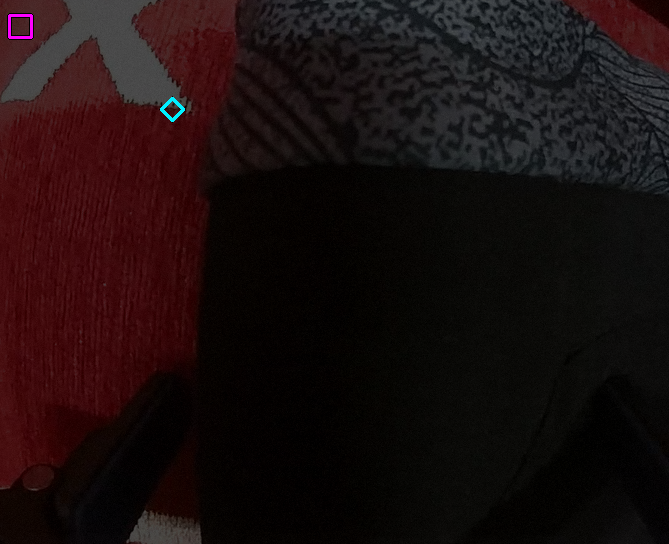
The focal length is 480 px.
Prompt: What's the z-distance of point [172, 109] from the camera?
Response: 11.7 cm from the camera.

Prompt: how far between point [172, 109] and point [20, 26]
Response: roughly 6.4 cm

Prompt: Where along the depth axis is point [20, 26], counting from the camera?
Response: Maybe 11.0 cm.

